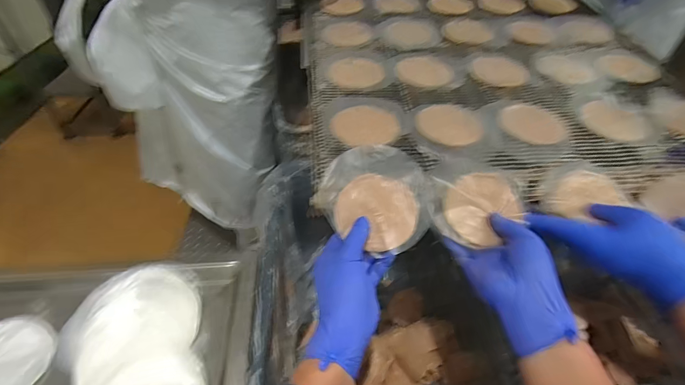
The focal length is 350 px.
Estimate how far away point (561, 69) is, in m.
0.558
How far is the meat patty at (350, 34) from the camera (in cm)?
63.8
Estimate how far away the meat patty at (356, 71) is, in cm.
55.0
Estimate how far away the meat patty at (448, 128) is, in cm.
46.5
